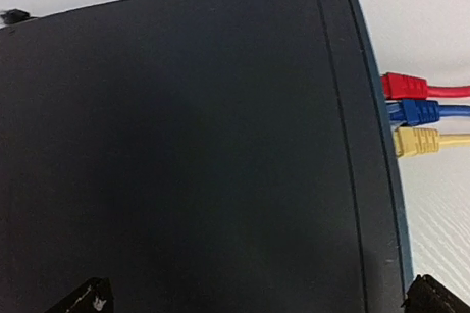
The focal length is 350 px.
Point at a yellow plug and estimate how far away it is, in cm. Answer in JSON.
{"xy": [414, 141], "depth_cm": 14.8}
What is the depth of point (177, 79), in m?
0.145
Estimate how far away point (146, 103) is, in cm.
14.2
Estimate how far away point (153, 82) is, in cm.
14.5
